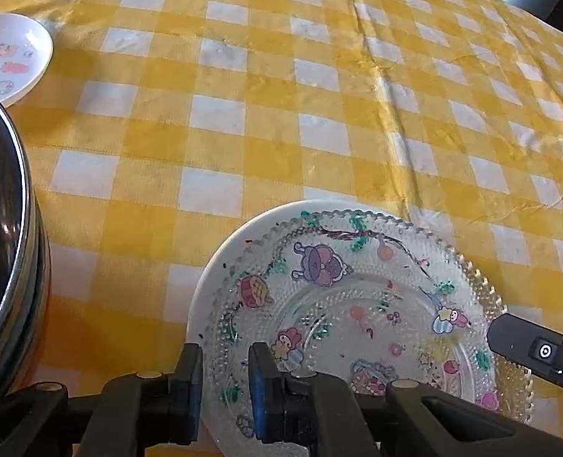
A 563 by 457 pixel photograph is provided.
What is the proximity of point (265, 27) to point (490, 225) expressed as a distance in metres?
0.206

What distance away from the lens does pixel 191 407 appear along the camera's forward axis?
10.1cm

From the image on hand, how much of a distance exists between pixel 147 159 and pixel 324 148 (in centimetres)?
10.1

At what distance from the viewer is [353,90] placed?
0.305 metres

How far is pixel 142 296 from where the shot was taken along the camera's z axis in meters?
0.189

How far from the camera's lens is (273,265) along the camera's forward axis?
20.0 centimetres

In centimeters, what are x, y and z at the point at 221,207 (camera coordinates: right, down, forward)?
(-2.9, -1.0, 22.4)

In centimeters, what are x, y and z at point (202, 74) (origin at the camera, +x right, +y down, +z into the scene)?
(-4.7, -9.4, 27.2)

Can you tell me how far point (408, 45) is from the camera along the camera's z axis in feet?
1.198

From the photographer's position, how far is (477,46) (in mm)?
414

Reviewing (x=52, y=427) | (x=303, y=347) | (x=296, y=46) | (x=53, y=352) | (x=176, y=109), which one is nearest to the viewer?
(x=52, y=427)

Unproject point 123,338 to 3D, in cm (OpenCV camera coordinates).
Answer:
(-6.3, 4.4, 17.7)

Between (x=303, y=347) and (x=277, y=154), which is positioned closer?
(x=303, y=347)

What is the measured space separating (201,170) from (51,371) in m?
0.122

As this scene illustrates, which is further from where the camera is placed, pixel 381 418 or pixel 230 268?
pixel 230 268

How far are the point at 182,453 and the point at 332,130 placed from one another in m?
0.198

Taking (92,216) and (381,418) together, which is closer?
(381,418)

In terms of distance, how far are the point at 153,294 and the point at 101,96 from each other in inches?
4.87

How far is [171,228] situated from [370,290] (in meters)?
0.096

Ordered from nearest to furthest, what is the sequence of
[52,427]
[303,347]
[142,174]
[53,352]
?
1. [52,427]
2. [53,352]
3. [303,347]
4. [142,174]

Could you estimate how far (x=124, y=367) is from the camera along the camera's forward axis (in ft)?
0.559

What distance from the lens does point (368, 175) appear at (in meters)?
0.265

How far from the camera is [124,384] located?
9.6 cm
